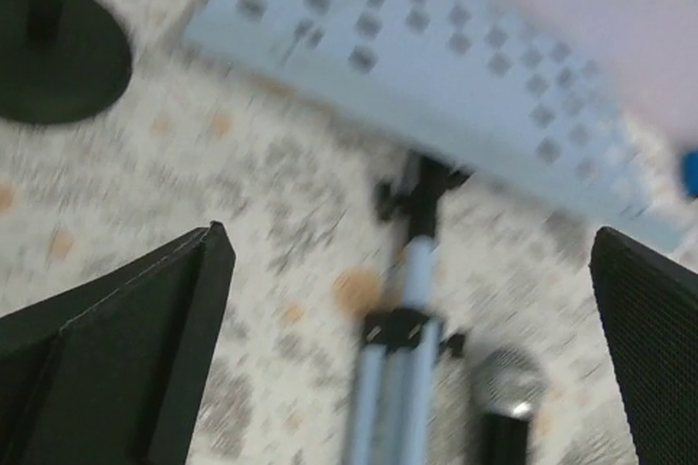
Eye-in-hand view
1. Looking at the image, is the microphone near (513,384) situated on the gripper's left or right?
right
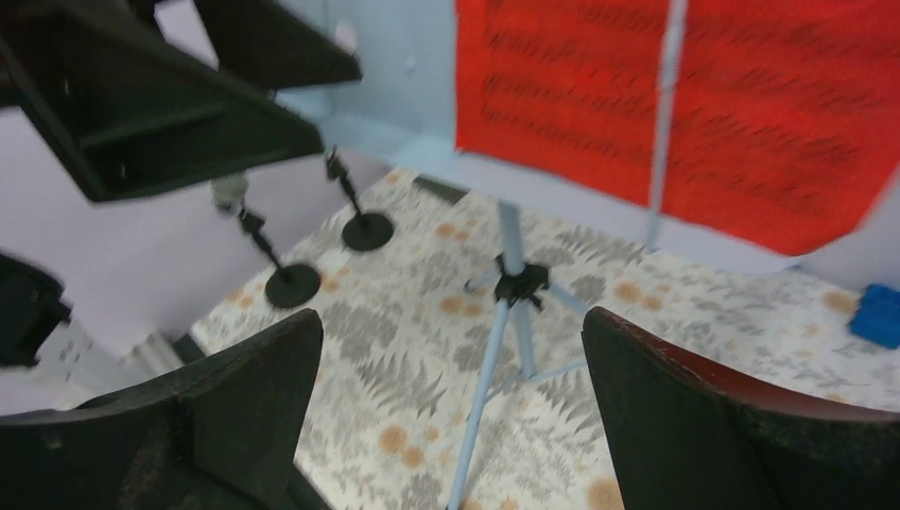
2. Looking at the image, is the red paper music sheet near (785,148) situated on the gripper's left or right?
right
